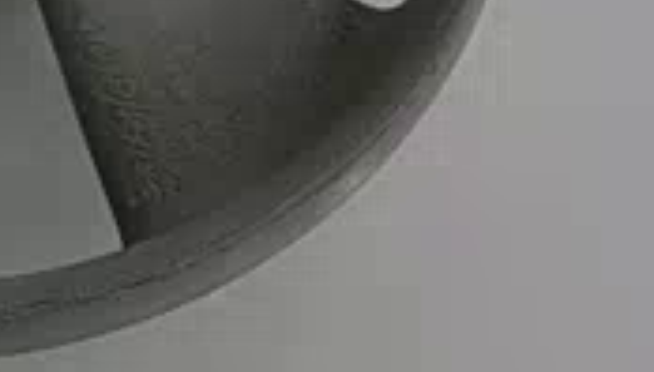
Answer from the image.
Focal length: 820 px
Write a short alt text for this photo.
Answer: Close-up of part of a round, wheel-like object against a plain background.
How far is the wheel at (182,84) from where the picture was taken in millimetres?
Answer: 181
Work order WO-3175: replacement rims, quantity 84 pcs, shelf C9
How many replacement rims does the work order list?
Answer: The work order lists 84 replacement rims.
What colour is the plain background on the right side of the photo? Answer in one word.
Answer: Grey
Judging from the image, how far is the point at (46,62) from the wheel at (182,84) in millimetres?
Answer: 108
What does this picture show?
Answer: It shows a blurry close-up of a curved rim joined to a wide flat section, with a plain surface behind it.
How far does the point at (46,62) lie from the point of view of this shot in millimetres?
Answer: 267
